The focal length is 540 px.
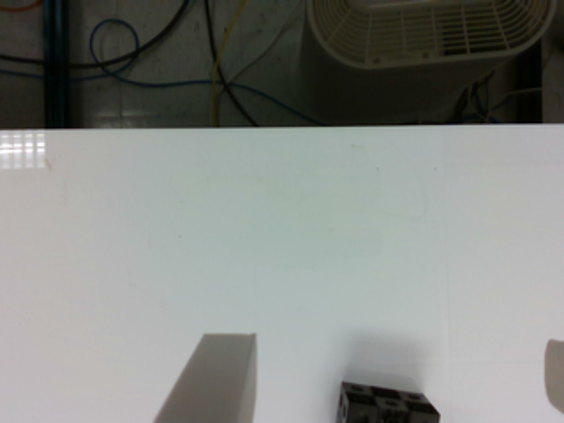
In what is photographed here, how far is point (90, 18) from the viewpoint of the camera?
4.097 feet

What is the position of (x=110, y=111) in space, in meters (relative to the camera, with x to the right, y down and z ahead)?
(-0.398, -0.228, 1.250)

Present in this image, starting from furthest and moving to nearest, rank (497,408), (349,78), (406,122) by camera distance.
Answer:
(406,122), (349,78), (497,408)

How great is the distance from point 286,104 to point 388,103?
10.81 inches

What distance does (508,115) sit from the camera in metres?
1.241

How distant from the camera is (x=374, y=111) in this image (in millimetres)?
1113

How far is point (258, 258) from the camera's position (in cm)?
37.9

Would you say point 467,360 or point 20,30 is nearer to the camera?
point 467,360

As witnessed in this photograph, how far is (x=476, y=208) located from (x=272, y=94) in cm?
90.4

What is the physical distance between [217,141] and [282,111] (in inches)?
34.15

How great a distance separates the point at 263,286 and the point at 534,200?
0.652 ft

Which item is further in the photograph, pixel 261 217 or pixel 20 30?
pixel 20 30

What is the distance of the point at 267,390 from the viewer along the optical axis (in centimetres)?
37.6

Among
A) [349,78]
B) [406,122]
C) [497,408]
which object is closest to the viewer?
[497,408]

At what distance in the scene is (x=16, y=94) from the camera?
1.250 meters

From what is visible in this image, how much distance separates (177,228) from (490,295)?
0.224m

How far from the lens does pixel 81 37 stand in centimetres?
125.0

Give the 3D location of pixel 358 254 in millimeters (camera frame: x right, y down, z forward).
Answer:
(53, 31, 379)

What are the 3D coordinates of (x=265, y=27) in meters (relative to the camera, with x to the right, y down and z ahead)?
(-0.041, -0.416, 1.231)

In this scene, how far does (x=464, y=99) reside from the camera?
123.1 cm

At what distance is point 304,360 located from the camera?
37.7 cm

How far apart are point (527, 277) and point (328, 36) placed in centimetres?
52.6
